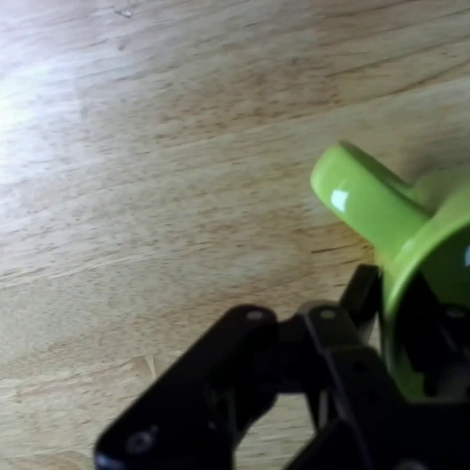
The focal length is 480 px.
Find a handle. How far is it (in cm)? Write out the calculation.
Position in the image: (365, 194)
Endpoints: (321, 157), (413, 234)
Apparent size = sqrt((413 - 321)^2 + (234 - 157)^2) = 120 px
True size ≈ 3.8 cm
Depth = focal length * true size / apparent size = 480 * 3.8 / 120 = 15.2 cm
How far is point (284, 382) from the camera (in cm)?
12.0
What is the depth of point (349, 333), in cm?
11.8
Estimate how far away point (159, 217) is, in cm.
23.4
